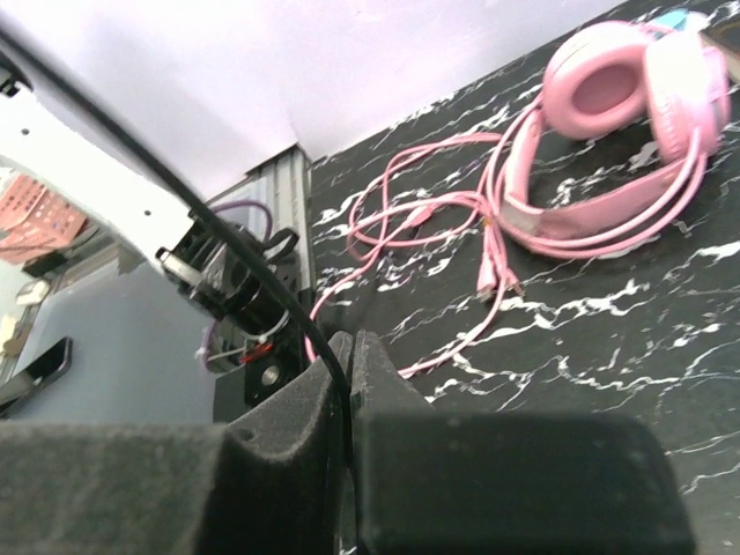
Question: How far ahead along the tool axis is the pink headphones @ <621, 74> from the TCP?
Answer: ~340 mm

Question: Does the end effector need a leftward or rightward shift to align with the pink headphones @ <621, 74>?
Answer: Right

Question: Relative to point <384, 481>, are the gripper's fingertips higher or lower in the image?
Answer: Higher

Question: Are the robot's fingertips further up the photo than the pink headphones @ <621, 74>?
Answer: No

